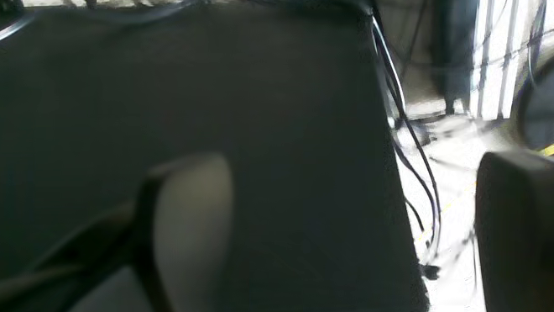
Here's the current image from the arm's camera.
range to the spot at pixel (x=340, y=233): 0.267 m
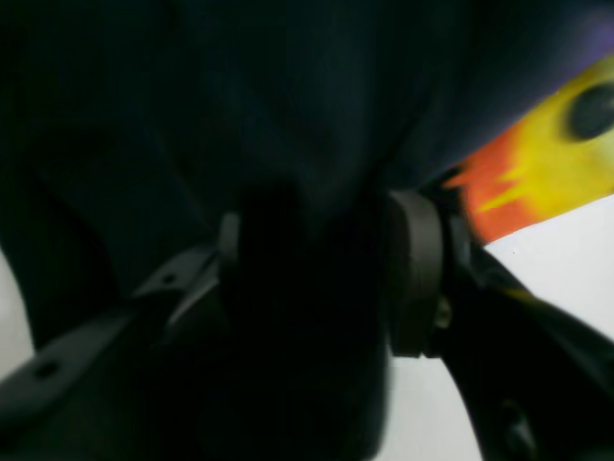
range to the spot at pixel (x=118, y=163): 0.151 m
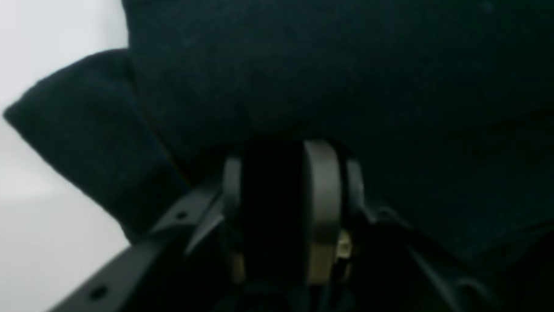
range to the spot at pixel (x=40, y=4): 0.119 m
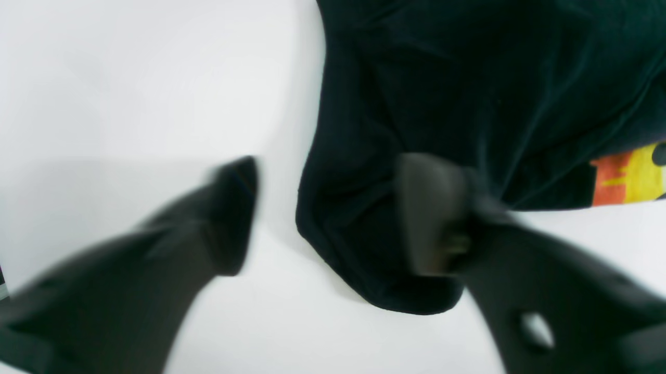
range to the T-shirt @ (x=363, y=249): 0.183 m
